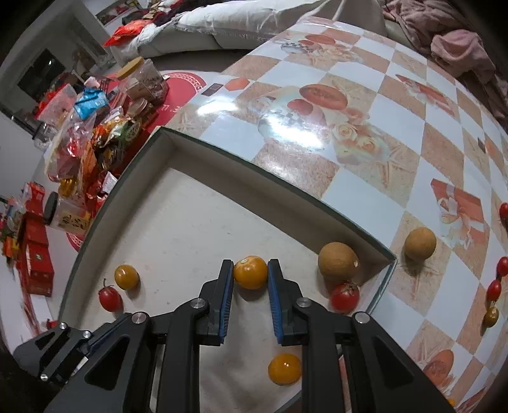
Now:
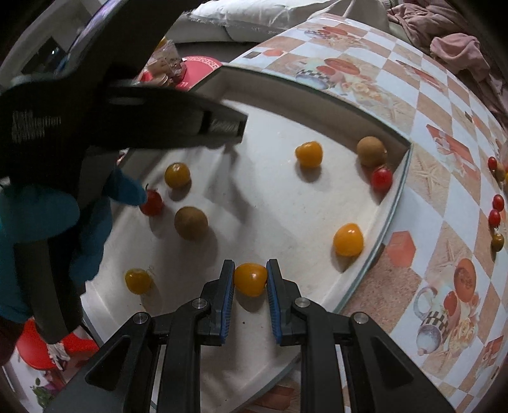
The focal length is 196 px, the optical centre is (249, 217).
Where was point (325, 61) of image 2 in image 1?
[302, 91]
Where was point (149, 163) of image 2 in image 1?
[107, 248]
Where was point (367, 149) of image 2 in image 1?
[329, 266]
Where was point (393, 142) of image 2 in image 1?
[371, 251]
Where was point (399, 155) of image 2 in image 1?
[377, 264]
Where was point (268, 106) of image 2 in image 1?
[216, 182]
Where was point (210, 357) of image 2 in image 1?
out of view
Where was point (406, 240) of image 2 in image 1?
hidden
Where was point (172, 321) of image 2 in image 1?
on the gripper
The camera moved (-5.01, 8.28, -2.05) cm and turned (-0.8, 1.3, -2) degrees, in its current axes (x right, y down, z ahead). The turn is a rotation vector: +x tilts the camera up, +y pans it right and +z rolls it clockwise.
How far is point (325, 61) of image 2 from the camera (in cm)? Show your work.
Same point in image 1: (302, 91)
Lens distortion: too large to triangulate
Depth ≈ 19.5 cm
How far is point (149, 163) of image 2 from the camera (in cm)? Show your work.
Same point in image 1: (107, 248)
Lens distortion: too large to triangulate
Depth ≈ 18.3 cm
